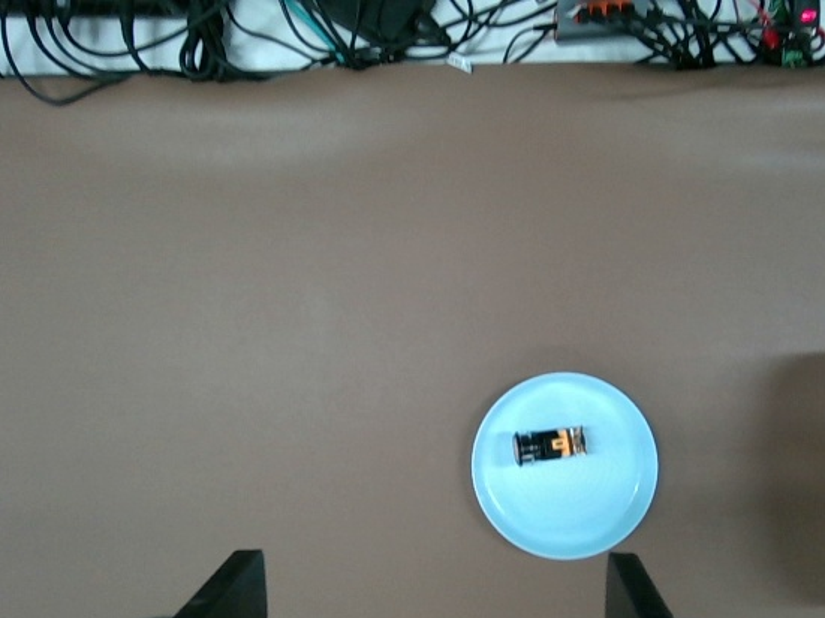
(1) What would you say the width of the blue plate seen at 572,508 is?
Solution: Approximately 18.5 cm
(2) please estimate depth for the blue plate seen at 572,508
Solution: Approximately 59.4 cm
